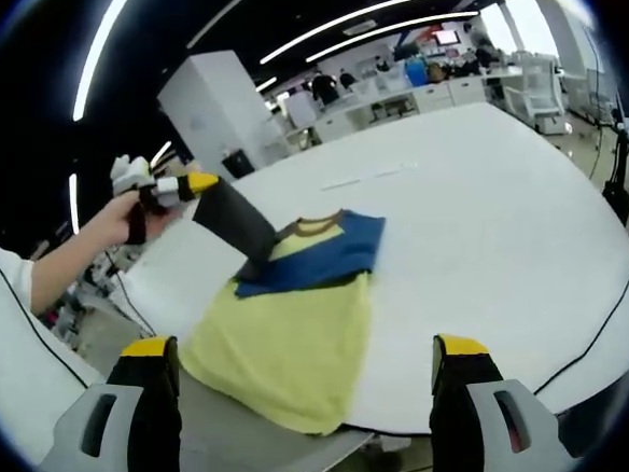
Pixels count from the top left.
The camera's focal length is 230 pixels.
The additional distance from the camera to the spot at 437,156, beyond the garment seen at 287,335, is 212 mm.
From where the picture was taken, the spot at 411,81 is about 1861 mm away.
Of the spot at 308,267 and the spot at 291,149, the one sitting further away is the spot at 291,149.
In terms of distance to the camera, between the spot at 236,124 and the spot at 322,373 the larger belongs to the spot at 236,124.
